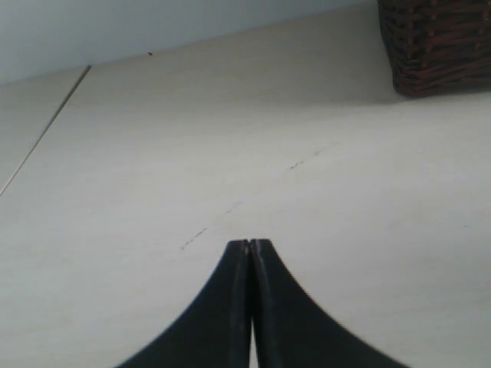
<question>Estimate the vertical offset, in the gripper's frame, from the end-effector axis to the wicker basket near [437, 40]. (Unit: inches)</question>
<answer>Shift 2.3 inches up to line up.</answer>
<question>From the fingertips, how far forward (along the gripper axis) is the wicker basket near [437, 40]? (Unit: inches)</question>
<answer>10.5 inches in the pointing direction.</answer>
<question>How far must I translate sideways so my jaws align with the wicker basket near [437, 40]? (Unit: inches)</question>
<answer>Approximately 6.9 inches right.</answer>
